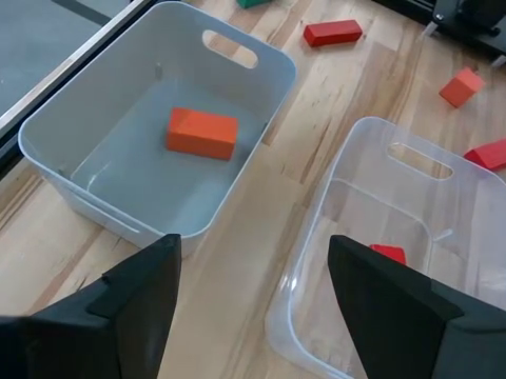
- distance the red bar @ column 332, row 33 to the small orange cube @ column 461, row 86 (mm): 172
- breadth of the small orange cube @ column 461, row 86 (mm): 45
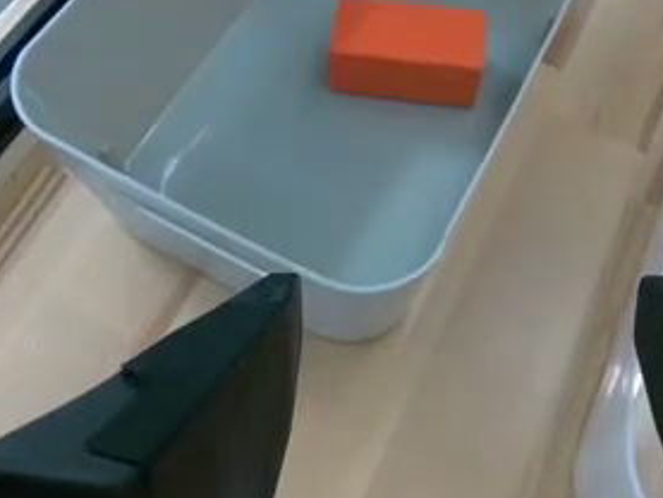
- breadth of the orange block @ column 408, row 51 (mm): 40
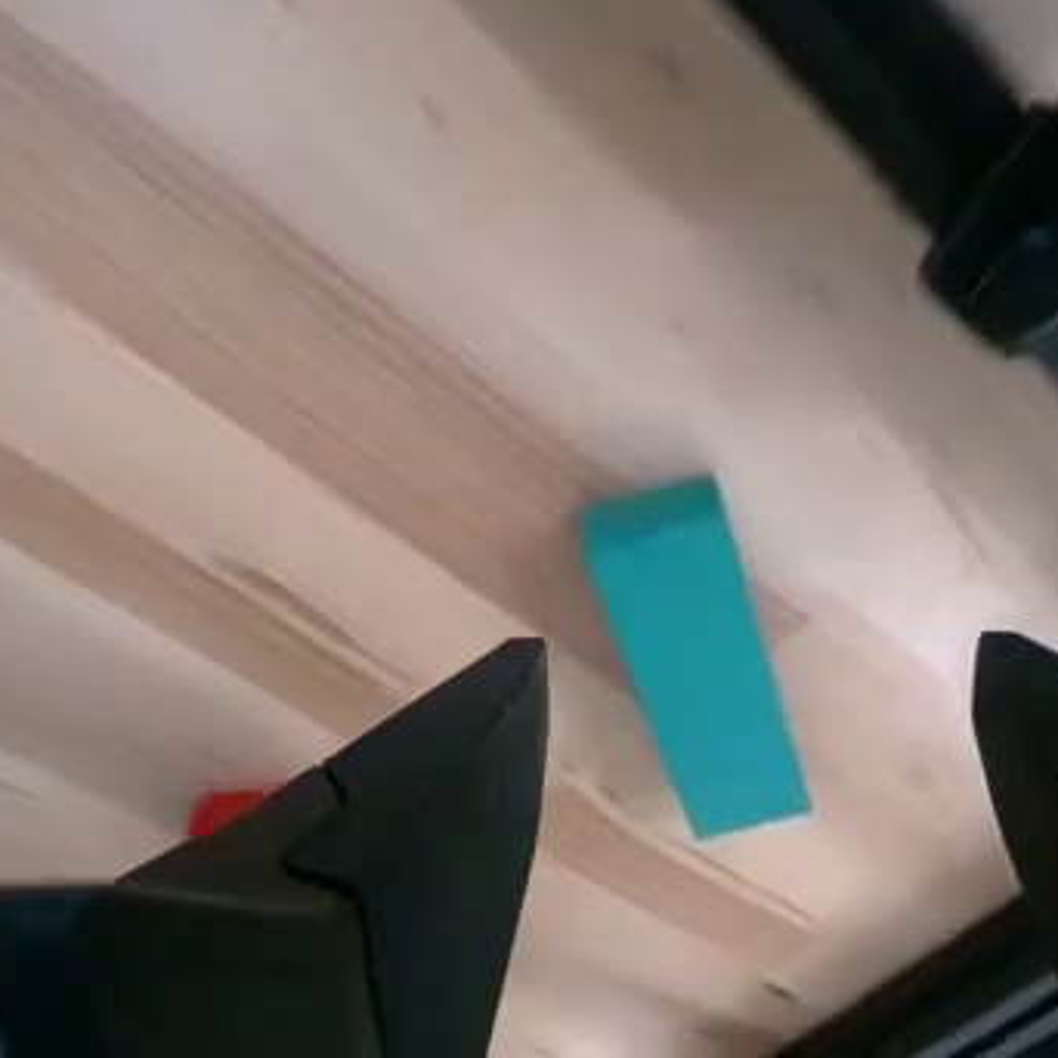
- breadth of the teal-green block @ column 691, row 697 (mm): 25
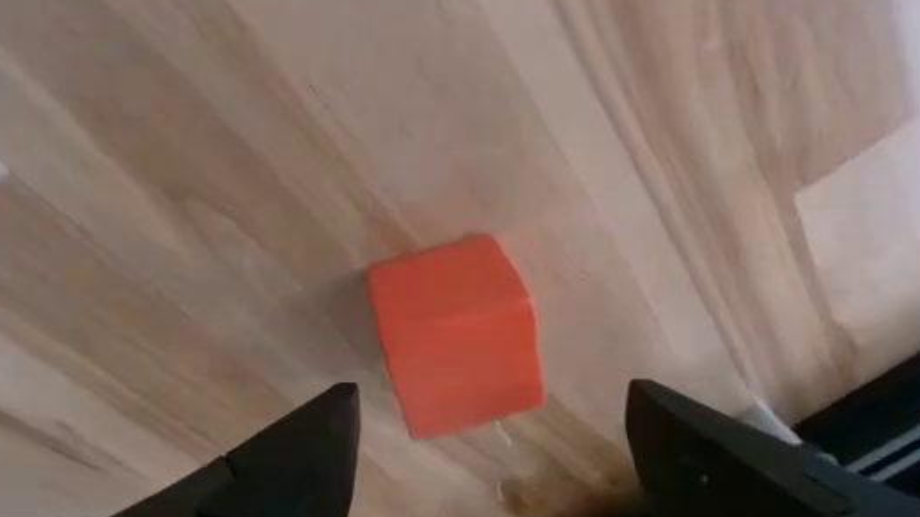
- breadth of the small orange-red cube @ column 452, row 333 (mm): 31
